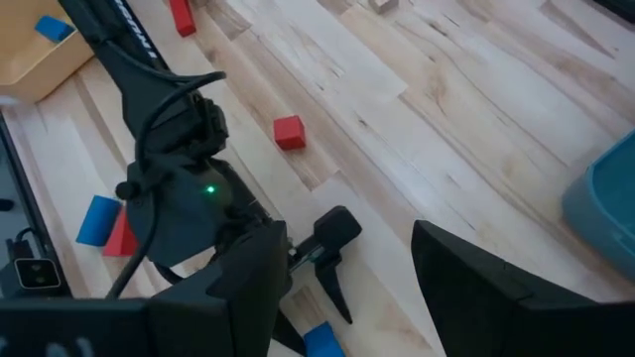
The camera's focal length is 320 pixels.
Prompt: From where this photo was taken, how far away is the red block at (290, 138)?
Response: About 14.8in.

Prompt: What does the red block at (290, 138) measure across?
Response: 1.4in or so.

